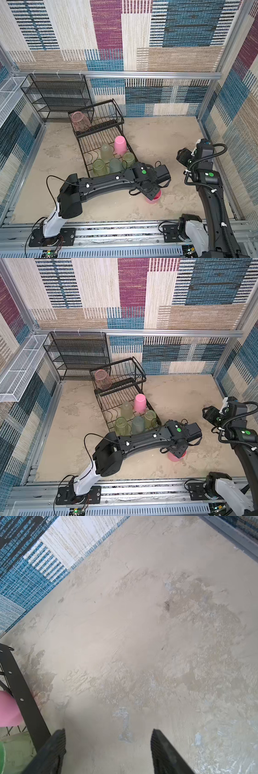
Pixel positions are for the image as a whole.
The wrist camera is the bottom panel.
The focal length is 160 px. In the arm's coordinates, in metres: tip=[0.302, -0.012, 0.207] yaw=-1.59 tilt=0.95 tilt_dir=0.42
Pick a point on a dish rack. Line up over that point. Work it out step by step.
Dish rack: pixel (24, 693)
Going straight down, the gripper lands at: (166, 724)
Offset right in the picture ≈ -0.313 m
Offset up in the picture ≈ 0.062 m
Picture right, in the arm's axes = (cos(yaw), sin(yaw)) = (cos(-1.59), sin(-1.59)) = (-0.019, -1.000)
Picture up, in the arm's axes = (-sin(yaw), cos(yaw)) = (1.000, -0.019)
Move = offset right × picture right + offset up × picture up = -0.313 × (-0.019, -1.000) + 0.062 × (1.000, -0.019) = (0.068, 0.312) m
Target = tip + move = (0.302, -0.012) + (0.068, 0.312) = (0.370, 0.300) m
Distance to move = √(0.068² + 0.312²) = 0.319 m
Lined up before moving (within 0.02 m)? 0.319 ≥ 0.02, so no
